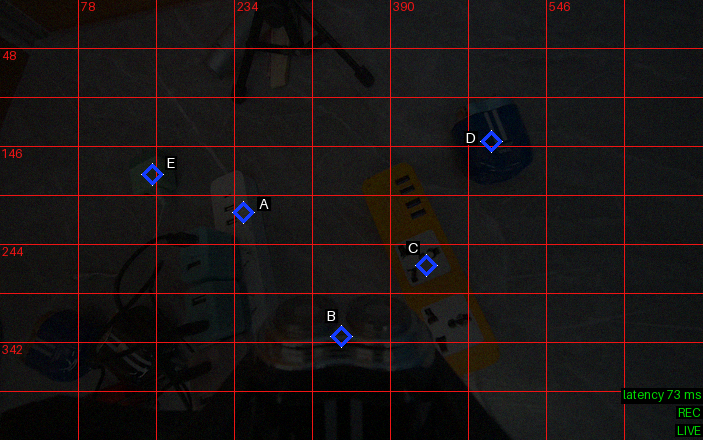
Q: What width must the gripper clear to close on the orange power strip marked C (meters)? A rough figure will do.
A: 0.05 meters
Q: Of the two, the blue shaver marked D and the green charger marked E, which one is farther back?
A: the green charger
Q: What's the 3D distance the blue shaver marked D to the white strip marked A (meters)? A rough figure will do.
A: 0.23 meters
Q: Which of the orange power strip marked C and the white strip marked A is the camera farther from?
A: the white strip
